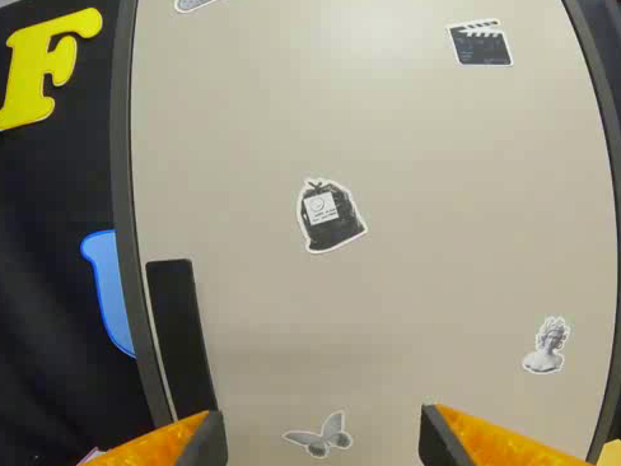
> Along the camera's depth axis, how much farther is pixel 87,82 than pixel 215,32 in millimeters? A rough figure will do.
456
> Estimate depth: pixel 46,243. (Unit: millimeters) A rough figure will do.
721
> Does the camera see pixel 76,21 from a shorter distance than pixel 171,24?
no
